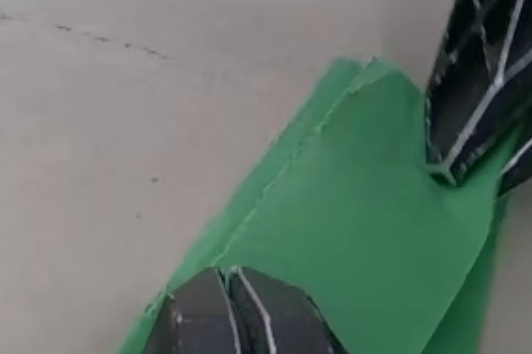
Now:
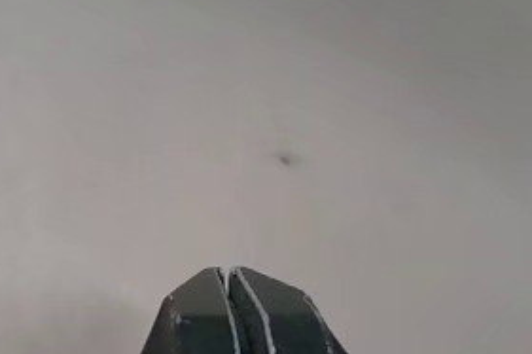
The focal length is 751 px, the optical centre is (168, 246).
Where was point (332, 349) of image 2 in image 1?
on the gripper
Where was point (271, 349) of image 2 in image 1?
on the gripper
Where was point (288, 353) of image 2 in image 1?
on the gripper
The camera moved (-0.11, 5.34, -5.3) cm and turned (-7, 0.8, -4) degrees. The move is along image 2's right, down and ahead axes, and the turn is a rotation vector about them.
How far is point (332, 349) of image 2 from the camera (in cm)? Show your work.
In image 1: it moves with the camera, so can't triangulate
Depth by eye ~ 7.2 cm
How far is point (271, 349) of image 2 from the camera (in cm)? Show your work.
In image 1: it moves with the camera, so can't triangulate
Depth by eye ~ 7.2 cm
